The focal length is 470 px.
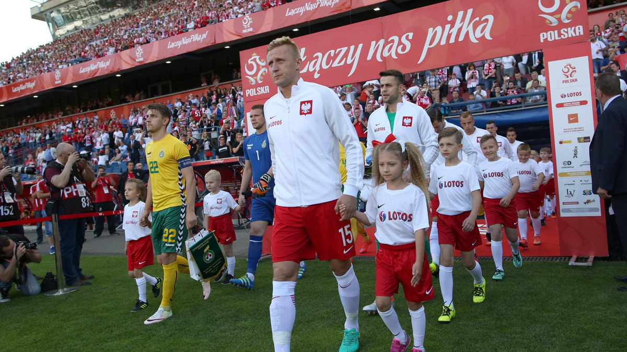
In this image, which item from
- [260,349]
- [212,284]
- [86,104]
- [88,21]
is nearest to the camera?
[260,349]

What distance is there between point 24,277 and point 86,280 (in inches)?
35.0

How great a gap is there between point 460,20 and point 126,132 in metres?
22.9

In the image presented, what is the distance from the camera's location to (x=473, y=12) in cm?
652

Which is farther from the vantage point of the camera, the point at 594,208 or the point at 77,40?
the point at 77,40

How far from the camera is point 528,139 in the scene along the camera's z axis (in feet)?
38.2

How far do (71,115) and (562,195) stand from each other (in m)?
35.4

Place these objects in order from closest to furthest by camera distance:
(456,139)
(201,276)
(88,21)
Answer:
(456,139) → (201,276) → (88,21)

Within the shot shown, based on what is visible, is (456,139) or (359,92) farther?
(359,92)

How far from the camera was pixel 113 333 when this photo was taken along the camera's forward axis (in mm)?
4488

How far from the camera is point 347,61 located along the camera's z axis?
7.59 metres

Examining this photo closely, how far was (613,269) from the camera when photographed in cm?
543

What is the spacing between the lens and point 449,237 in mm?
4281

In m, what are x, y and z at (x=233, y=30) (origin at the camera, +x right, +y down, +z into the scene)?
(-4.04, -7.38, 23.72)

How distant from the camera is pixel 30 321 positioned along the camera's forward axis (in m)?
5.28

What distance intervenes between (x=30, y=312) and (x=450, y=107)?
10.1 meters

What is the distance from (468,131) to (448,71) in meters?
8.59

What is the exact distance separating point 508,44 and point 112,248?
32.3 ft

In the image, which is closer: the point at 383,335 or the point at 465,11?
the point at 383,335

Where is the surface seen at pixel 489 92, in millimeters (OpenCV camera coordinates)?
(5023, -2388, 13328)

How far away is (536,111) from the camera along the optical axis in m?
10.9

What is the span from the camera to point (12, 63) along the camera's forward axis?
142ft

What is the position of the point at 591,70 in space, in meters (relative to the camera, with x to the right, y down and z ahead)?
(3.42, -1.29, 5.75)
